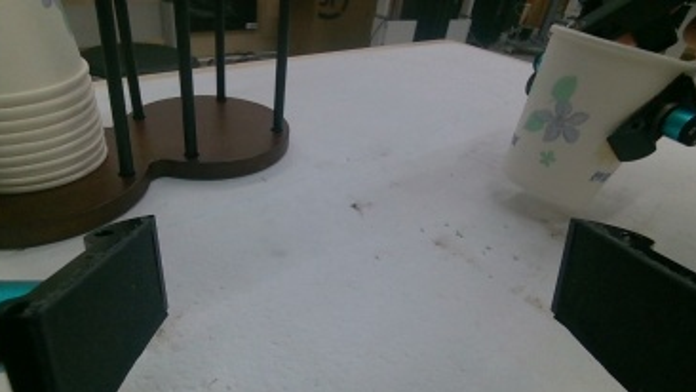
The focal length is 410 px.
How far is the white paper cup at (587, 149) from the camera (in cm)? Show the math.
Physical span ≈ 8.7 cm
Endpoints: (566, 211), (625, 46)
Span in pixels = √((625 − 566)² + (211 − 46)²) = 175 px
Distance from the camera = focal length × physical span / span in pixels = 410 × 8.7 / 175 = 20.4 cm
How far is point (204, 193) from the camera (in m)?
0.23
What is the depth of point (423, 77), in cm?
46.6
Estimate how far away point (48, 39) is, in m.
0.17
